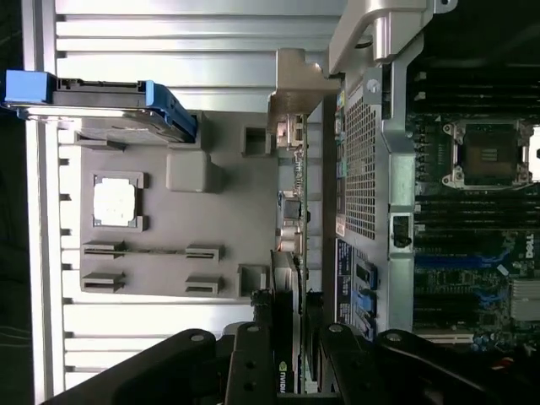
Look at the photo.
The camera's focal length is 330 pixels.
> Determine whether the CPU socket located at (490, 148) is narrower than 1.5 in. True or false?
false
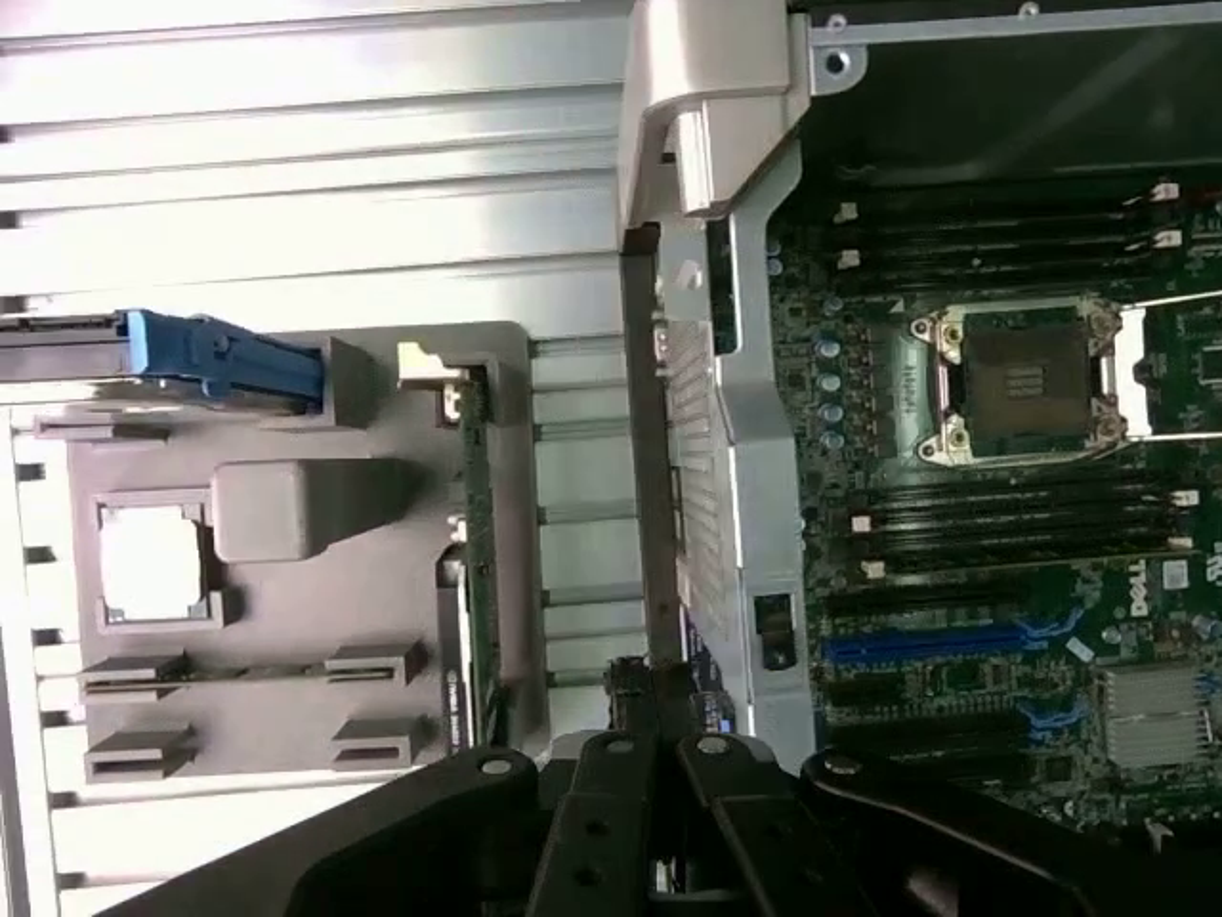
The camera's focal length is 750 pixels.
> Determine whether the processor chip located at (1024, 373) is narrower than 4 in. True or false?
true
